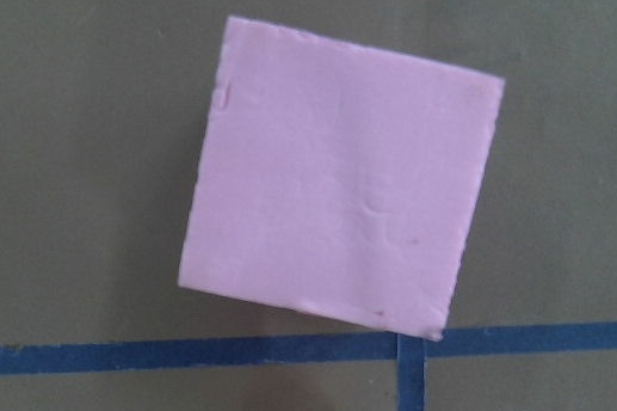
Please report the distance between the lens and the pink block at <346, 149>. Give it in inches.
4.7 inches

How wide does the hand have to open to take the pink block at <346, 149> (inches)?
2.4 inches

